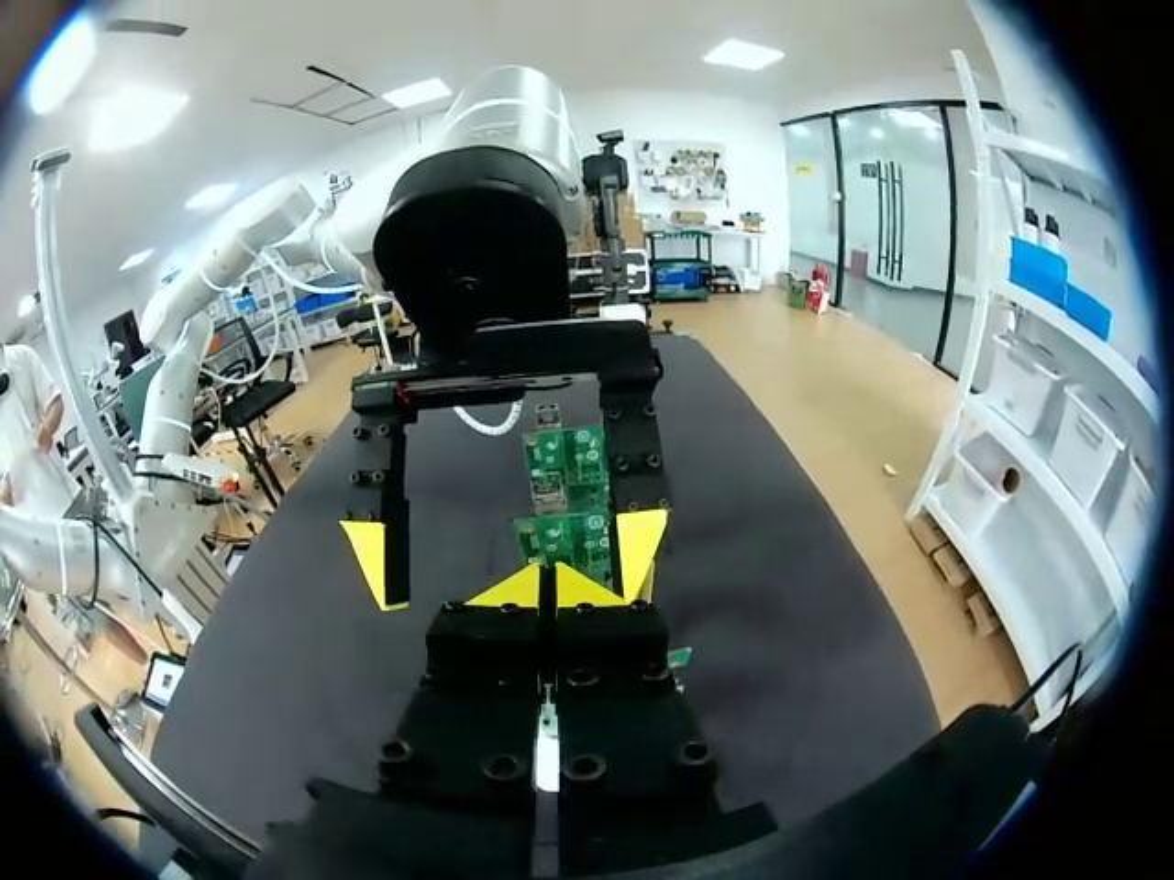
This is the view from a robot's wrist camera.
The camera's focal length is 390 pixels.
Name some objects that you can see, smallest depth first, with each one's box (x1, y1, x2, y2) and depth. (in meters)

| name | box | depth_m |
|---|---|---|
| green circuit board | [514, 512, 611, 585] | 0.189 |
| green circuit board | [523, 425, 609, 515] | 0.255 |
| black office chair | [216, 319, 301, 506] | 1.486 |
| black office chair | [336, 302, 413, 367] | 2.303 |
| blue storage bin | [655, 266, 701, 288] | 3.484 |

